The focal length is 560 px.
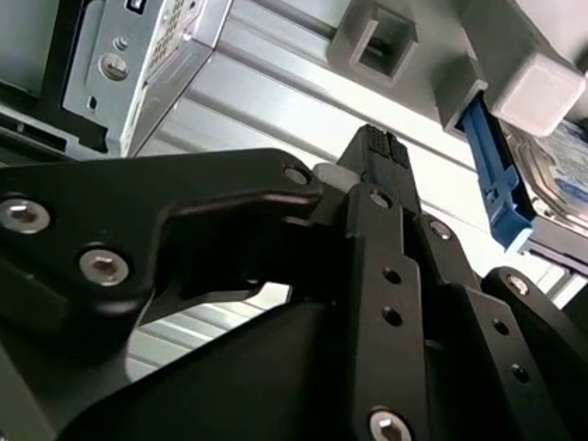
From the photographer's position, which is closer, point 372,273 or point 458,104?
point 372,273

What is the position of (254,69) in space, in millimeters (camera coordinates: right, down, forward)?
(-25, -99, 365)

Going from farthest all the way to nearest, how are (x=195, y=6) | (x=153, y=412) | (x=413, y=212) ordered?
(x=195, y=6)
(x=413, y=212)
(x=153, y=412)

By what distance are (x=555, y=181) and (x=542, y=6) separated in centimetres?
12.6

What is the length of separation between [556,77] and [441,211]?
21.7 cm

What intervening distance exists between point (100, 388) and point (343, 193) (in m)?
0.070

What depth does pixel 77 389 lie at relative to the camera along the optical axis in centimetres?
7.1

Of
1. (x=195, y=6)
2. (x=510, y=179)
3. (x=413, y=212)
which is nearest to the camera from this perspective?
(x=413, y=212)

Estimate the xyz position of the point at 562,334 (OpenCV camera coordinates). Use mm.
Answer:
(53, 23, 105)

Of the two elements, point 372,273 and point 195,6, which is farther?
point 195,6

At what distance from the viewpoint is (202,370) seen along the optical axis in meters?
0.072

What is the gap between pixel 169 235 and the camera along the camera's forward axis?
0.299 feet

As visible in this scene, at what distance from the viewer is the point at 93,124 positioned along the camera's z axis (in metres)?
0.207

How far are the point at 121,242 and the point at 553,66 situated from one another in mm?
179

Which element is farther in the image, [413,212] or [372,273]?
[413,212]

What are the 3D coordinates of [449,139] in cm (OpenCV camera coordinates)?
(10.8, -5.6, 37.6)

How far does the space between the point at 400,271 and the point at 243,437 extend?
0.043 metres

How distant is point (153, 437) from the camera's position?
0.203 ft

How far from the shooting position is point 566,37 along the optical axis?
12.50 inches

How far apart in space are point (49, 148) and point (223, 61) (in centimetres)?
17.2

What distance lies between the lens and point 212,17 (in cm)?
33.7

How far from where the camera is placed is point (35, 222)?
7.7cm

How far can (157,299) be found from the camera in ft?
0.313
